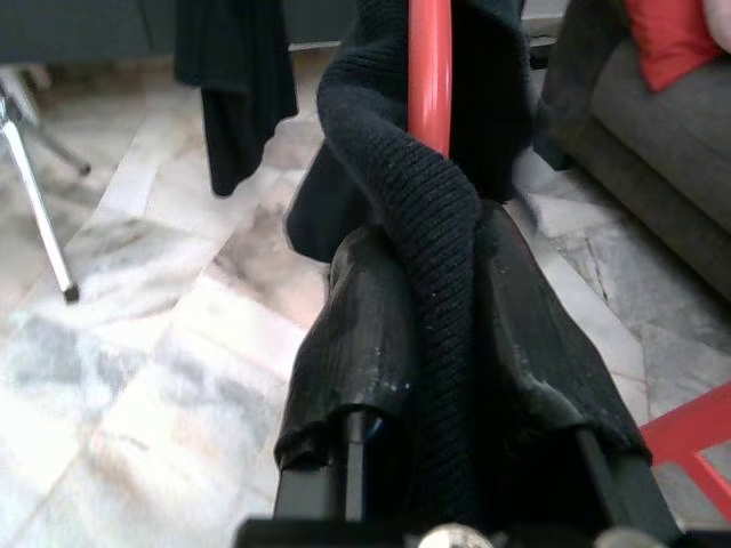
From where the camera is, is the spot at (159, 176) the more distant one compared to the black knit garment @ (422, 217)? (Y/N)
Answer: Y
